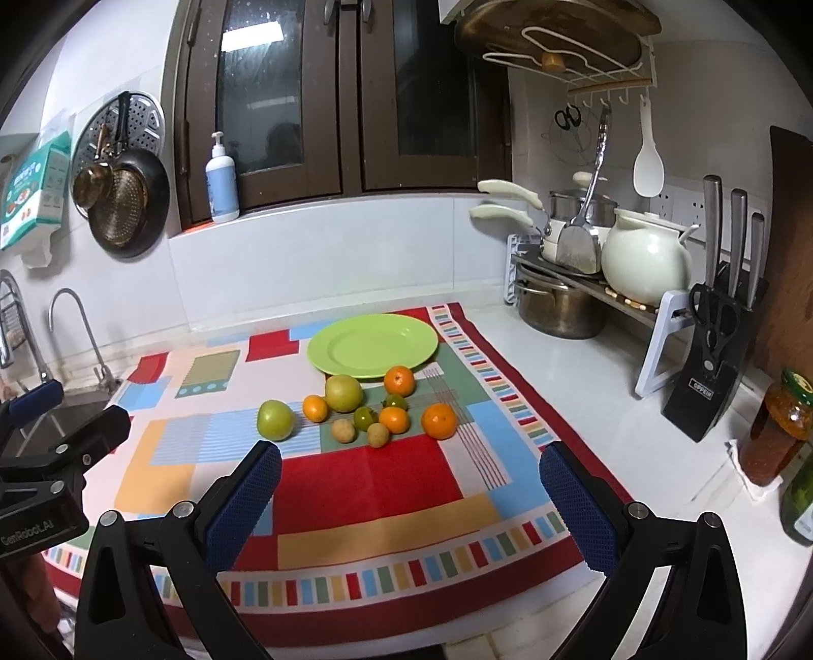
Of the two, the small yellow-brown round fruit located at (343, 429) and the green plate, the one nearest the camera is the small yellow-brown round fruit.
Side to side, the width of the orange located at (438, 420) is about 1.6in.
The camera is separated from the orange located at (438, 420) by 13.3in.
